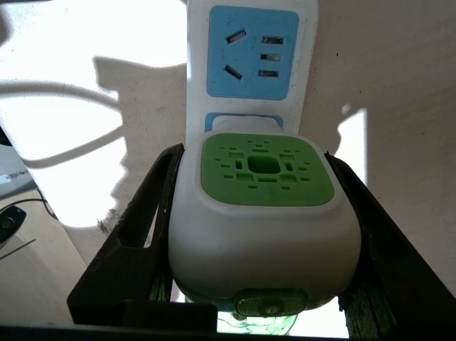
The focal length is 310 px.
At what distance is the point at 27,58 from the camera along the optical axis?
15.1 centimetres

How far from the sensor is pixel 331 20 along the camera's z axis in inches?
5.75

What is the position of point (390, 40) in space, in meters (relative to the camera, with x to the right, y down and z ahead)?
(0.081, -0.065, 0.152)

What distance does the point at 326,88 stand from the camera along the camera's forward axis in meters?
0.16

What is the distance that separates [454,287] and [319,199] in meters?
0.25

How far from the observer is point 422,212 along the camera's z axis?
0.21 metres

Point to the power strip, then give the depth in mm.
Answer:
[251, 62], 139 mm

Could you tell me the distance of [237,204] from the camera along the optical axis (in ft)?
0.25

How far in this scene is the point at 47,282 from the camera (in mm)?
1302

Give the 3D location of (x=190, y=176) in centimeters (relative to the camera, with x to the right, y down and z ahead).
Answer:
(-1.1, 0.2, 8.6)

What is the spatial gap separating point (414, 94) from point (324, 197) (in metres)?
0.12

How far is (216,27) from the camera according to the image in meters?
0.13

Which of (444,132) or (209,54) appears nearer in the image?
(209,54)

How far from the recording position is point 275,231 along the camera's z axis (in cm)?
7.4

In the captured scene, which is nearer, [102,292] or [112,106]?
[102,292]

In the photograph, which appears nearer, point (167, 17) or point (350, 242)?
point (350, 242)

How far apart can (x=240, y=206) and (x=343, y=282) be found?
33 millimetres

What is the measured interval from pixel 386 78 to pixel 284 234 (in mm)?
129
